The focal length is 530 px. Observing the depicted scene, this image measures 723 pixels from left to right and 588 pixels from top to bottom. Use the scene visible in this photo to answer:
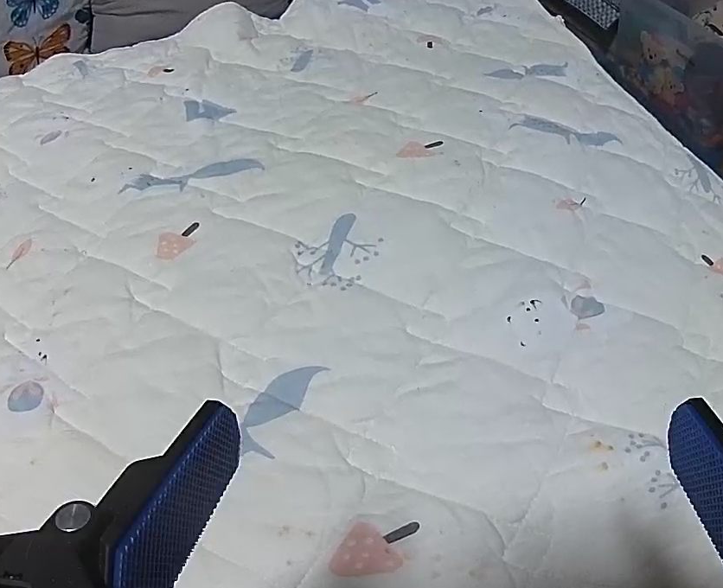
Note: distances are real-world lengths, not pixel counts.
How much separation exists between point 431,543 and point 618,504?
82mm

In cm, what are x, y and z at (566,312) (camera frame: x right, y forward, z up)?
(10.8, 26.9, -1.1)

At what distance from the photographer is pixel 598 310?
269 millimetres

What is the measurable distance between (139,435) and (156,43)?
1.530 feet

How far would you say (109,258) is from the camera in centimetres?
30.6

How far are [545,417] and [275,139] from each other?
272mm

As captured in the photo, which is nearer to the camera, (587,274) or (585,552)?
(585,552)

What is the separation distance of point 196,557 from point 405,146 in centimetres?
29.6

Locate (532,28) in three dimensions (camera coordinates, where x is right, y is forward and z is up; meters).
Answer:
(0.181, 0.513, 0.293)

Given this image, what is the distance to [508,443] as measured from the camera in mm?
223

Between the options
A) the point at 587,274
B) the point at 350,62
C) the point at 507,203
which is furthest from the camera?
the point at 350,62

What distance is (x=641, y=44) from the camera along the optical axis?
3.233 feet

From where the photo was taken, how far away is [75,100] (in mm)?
446

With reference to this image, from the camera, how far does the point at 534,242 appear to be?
11.99 inches

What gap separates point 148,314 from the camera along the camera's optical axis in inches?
10.92

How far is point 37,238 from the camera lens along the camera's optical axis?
0.325m

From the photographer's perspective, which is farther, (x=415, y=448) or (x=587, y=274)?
(x=587, y=274)

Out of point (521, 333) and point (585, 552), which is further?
point (521, 333)

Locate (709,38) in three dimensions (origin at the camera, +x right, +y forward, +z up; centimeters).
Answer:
(65.4, 77.4, 49.1)

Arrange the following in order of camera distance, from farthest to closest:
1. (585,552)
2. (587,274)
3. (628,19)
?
(628,19)
(587,274)
(585,552)

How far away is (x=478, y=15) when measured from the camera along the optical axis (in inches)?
21.20

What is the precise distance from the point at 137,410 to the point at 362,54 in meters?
0.388

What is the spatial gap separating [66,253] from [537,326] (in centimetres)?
29.3
